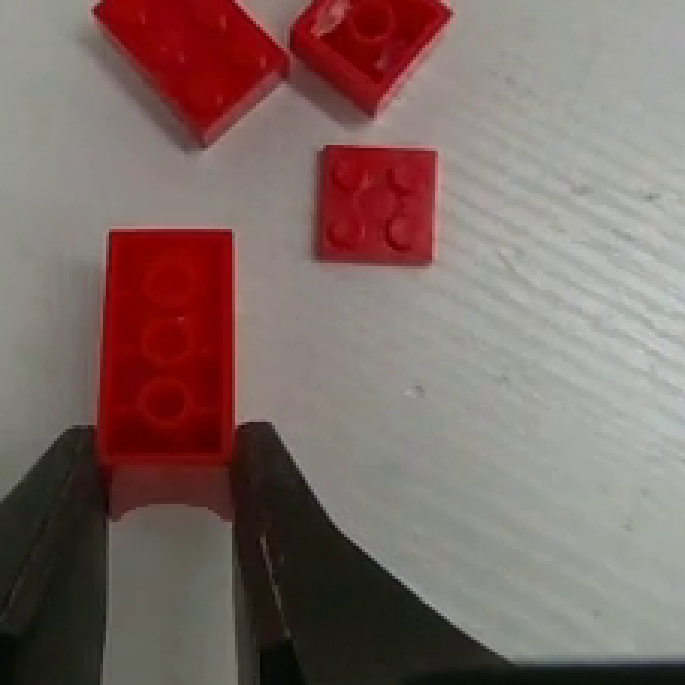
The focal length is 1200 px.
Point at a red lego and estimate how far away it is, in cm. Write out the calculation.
Position in the image: (179, 25)
Edges: (148, 79), (233, 3)
Span in the image = √((233 − 148)² + (79 − 3)²) = 114 px
Actual span ≈ 1.6 cm
Distance = focal length × actual span ÷ span in the image = 1200 × 1.6 ÷ 114 = 16.8 cm
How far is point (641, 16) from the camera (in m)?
0.17
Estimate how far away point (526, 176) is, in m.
0.17
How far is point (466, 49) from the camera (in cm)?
17.0
